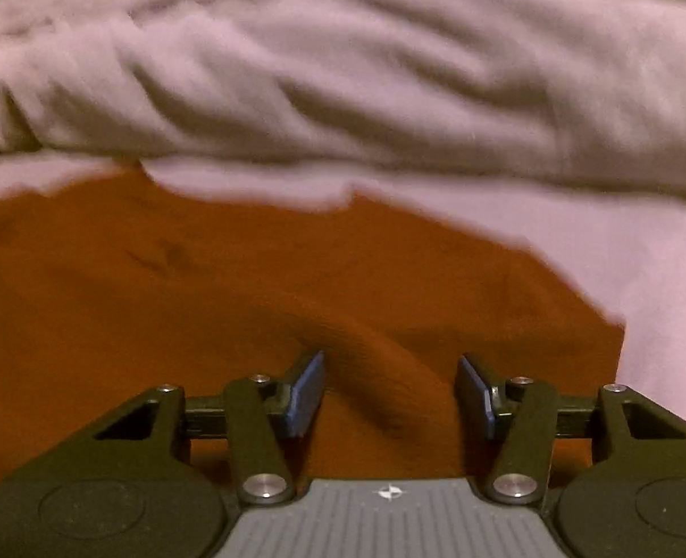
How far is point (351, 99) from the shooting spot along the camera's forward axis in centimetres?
28.0

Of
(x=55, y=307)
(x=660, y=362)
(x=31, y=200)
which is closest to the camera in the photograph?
(x=660, y=362)

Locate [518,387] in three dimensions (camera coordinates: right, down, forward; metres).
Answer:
(0.042, 0.027, 0.095)

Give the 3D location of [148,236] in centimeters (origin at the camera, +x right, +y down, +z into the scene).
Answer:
(-11.8, -2.4, 23.5)

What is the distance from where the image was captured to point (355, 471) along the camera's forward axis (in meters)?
0.127

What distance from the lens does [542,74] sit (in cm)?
25.3

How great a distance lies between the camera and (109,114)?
0.314 metres

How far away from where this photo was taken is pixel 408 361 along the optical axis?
15.4 centimetres

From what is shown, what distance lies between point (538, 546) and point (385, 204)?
22.1cm

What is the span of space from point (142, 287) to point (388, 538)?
191 millimetres

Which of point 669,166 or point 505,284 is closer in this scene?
point 505,284

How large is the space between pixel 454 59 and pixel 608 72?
0.119 metres

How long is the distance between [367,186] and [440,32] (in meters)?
0.141

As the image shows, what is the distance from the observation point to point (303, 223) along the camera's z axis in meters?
0.242

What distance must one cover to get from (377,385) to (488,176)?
0.205 m

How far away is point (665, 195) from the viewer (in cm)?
27.6

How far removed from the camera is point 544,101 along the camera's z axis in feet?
0.850

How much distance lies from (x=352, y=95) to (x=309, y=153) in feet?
0.172

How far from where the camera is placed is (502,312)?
185 millimetres

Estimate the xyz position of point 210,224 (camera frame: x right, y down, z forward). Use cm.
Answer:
(-7.9, -3.1, 24.2)

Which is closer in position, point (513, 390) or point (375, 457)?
point (513, 390)

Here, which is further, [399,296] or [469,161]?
[469,161]

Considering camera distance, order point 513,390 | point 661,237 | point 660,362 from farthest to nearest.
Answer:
point 661,237 > point 660,362 > point 513,390
